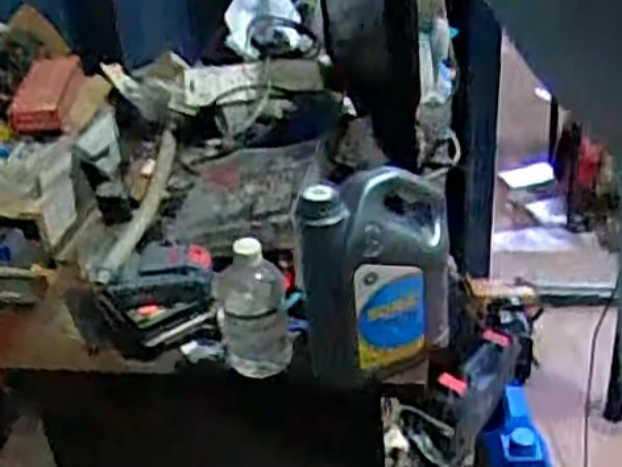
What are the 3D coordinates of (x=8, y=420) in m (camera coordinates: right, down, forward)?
(-0.512, 0.316, 1.487)

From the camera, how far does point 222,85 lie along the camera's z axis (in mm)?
1062

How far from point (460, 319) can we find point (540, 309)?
0.17 meters

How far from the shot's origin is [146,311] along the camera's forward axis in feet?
3.14

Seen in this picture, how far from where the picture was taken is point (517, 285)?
1.52m

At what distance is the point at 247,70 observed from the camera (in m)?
1.03

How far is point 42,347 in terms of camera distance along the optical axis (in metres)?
1.00

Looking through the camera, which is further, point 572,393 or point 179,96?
point 572,393

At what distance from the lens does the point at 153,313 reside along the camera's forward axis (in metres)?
0.96

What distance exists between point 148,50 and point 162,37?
0.04m

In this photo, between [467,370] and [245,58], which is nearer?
[245,58]

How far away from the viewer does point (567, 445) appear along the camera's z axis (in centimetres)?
142.7

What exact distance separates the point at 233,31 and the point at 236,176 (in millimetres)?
166

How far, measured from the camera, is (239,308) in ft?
3.15

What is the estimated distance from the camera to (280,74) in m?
1.03

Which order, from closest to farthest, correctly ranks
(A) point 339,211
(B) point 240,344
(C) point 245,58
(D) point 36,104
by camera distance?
1. (A) point 339,211
2. (B) point 240,344
3. (C) point 245,58
4. (D) point 36,104

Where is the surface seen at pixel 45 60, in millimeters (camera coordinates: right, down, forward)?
(-343, -224, 1133)

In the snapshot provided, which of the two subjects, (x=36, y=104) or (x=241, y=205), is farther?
(x=36, y=104)

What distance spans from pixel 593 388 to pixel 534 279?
0.674 feet

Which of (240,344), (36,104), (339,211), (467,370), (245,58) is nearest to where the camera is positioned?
(339,211)

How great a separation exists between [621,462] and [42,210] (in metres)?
0.98

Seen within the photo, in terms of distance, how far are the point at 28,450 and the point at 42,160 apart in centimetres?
54.1

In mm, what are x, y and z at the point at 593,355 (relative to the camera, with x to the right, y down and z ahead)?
(468, 202, 1460)
